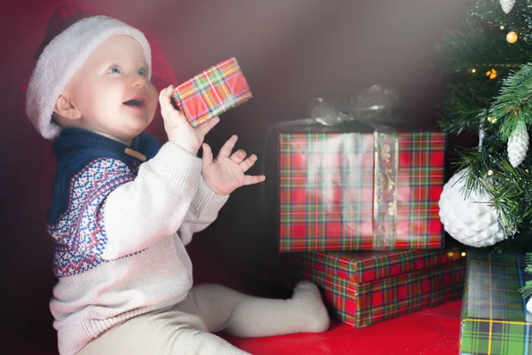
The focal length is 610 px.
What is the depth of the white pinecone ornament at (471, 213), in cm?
123.0
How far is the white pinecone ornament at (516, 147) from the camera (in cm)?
98.8
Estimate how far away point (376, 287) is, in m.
1.354
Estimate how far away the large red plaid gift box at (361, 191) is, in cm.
134.4
